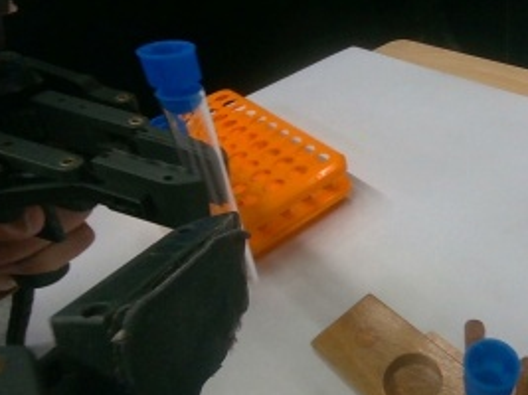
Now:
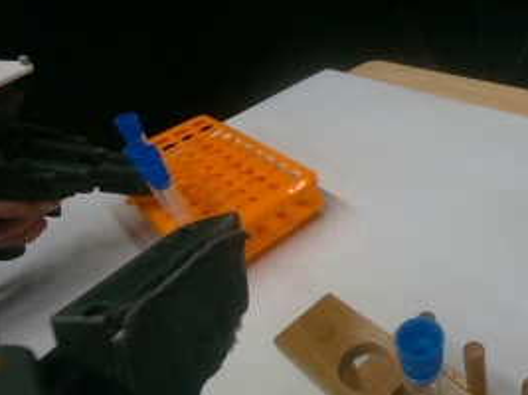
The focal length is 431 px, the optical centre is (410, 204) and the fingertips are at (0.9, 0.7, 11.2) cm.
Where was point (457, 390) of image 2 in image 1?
out of view
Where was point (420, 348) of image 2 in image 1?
[492, 376]
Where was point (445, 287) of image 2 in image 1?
[478, 285]
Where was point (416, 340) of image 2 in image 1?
[487, 366]
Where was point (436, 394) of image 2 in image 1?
out of view
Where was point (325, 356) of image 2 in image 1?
[368, 365]
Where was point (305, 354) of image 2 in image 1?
[347, 362]
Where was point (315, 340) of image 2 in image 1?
[357, 346]
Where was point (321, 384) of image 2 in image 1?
out of view
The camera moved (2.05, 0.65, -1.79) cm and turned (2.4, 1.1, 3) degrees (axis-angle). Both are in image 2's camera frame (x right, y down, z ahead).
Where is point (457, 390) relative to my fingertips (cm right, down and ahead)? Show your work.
Match in image 1: out of view, so can't triangulate
Estimated depth ≈ 16.7 cm
Right of the camera = (x - centre x) * depth / focal length = (457 - 410) * 16.7 / 431 = 1.8 cm
Down from the camera = (y - centre y) * depth / focal length = (390 - 204) * 16.7 / 431 = 7.2 cm
Offset = (right, down, depth) - fingertips = (1.8, 7.2, 16.7) - (0.9, 0.7, 11.2) = (0.9, 6.5, 5.5) cm
Would closing now pinch that exact spot? no
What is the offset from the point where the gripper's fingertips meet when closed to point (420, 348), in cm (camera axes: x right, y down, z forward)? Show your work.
Match in image 1: (492, 376)
Lens distortion: small
With the camera's turn undone = (492, 376) rotated by (-2.4, -1.1, -3) degrees = (494, 392)
Disparity in x = 494 - 420 = 74 px
Pixels from centre = 494 - 410 = 84 px
Depth = (focal length * move right - pixels from centre * move ahead) / disparity = (431 * 2.05 - 84 * (-1.79)) / 74 = (883.55 - (-150.36)) / 74 = 1033.91 / 74 = 14.0 cm
Right of the camera = (x - centre x) * depth / focal length = (420 - 410) * 14.0 / 431 = 0.3 cm
Down from the camera = (y - centre y) * depth / focal length = (348 - 204) * 14.0 / 431 = 4.7 cm
Offset = (right, down, depth) - fingertips = (0.3, 4.7, 14.0) - (0.9, 0.7, 11.2) = (-0.6, 4.0, 2.8) cm
Would closing now pinch that exact spot? no
